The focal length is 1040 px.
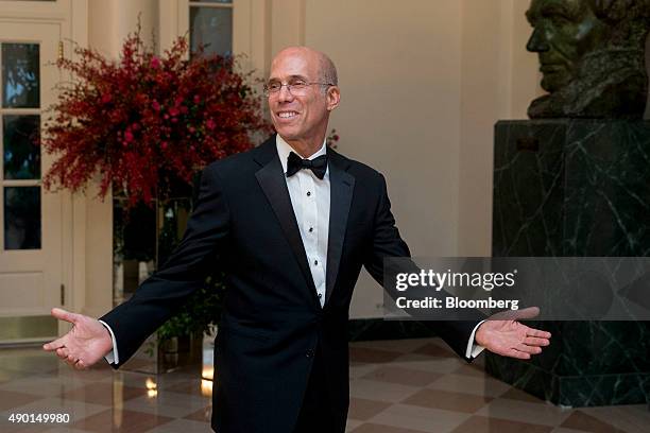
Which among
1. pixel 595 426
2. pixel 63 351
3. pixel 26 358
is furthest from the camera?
pixel 26 358

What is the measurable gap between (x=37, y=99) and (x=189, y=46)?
1099mm

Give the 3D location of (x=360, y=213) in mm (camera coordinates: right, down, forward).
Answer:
(98, -7, 2859)

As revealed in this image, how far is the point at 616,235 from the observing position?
5.62 metres

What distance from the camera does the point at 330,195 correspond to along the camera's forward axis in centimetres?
284

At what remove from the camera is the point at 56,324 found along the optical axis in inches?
283

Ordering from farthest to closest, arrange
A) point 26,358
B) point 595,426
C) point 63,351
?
point 26,358
point 595,426
point 63,351

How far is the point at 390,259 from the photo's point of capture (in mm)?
2906

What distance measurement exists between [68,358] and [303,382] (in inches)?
24.2

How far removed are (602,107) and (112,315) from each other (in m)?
3.74

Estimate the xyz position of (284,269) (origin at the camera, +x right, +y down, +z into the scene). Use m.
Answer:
(-0.11, 0.14, 2.74)

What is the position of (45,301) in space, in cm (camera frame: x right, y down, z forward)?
(-194, 59, 718)

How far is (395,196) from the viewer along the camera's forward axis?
746 cm

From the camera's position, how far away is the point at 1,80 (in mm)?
7012

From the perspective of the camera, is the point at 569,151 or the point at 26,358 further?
the point at 26,358

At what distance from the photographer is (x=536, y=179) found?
5.79 m

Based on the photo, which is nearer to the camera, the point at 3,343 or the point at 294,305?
the point at 294,305

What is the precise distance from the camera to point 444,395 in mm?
5996

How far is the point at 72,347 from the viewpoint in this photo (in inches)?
100

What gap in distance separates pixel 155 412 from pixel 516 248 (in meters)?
2.24

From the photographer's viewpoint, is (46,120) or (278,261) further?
(46,120)

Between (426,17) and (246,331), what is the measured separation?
16.4 feet

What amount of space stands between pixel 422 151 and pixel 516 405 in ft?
7.68
